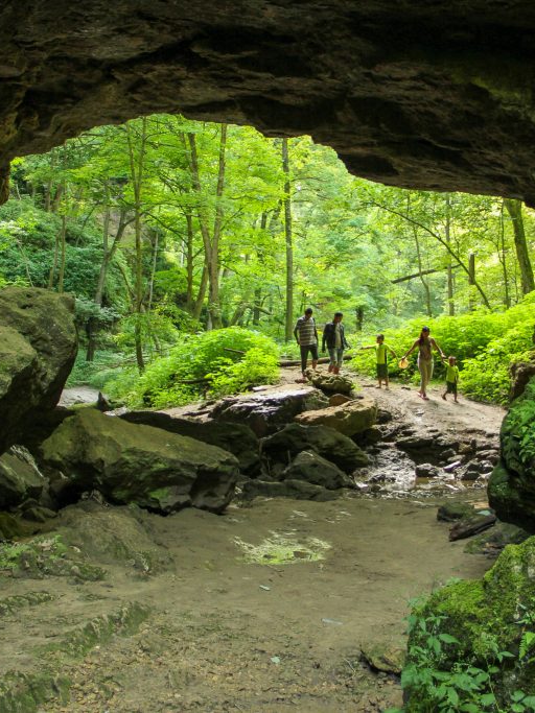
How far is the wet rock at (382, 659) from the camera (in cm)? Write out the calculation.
Edge pixels: (359, 652), (404, 661)
Actual size ≈ 33.5 cm
Apparent size = sqrt((404 - 359)^2 + (661 - 652)^2) = 46 px
Focal length ≈ 700 px
Depth = focal length * actual size / apparent size = 700 * 33.5 / 46 = 509.8 cm
